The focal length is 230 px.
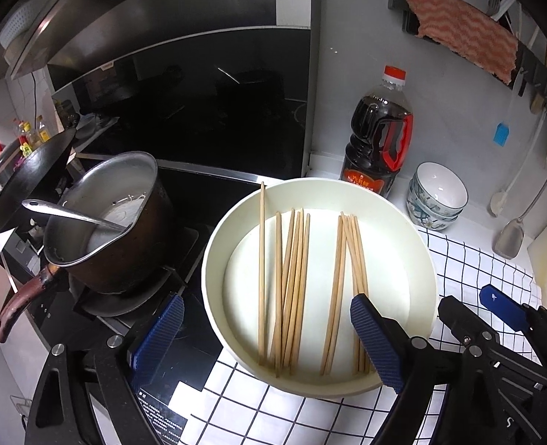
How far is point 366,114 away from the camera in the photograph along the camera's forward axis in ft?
0.92

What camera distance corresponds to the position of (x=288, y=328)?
0.24 m

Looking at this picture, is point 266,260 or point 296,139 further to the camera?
point 296,139

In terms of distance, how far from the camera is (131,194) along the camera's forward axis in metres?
0.32

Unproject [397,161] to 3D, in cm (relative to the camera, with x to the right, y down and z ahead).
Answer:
(19.1, -9.5, 30.2)

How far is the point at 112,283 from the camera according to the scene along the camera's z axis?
20.6 centimetres

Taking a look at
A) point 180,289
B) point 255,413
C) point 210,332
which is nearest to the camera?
point 255,413

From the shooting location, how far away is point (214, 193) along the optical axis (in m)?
0.43

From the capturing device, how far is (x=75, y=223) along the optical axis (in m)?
0.26

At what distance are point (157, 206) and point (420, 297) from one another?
0.34 meters

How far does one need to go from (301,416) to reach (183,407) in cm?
14.2

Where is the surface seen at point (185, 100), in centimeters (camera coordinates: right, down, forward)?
(-16.3, -23.2, 36.1)

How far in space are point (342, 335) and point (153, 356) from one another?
0.751ft

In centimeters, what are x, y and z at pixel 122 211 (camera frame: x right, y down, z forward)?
(-24.9, -2.1, 31.5)

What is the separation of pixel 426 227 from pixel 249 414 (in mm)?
413

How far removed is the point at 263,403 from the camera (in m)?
0.20

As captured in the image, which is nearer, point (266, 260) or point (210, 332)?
point (210, 332)

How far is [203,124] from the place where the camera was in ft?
1.29

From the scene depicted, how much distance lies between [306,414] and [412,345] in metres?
0.22

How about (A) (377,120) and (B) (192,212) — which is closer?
(A) (377,120)

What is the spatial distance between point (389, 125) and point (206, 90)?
0.989ft

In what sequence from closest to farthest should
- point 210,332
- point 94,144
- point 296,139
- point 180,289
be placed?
point 210,332 < point 180,289 < point 296,139 < point 94,144

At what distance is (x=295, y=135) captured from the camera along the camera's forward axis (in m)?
0.36
